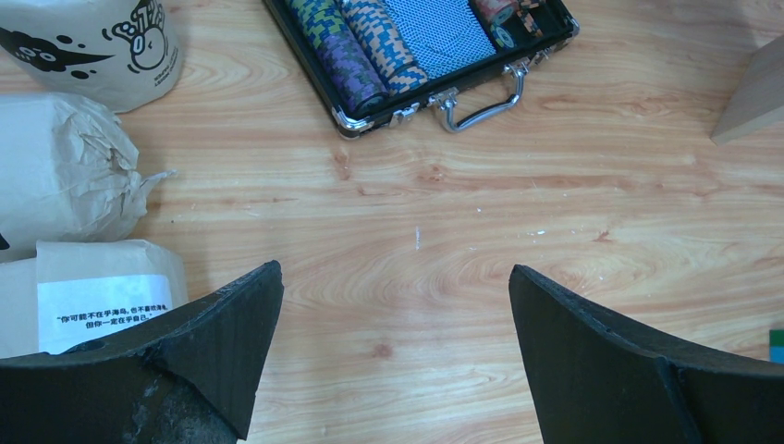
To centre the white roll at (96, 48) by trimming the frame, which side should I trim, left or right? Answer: right
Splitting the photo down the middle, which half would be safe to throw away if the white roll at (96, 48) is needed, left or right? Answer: right
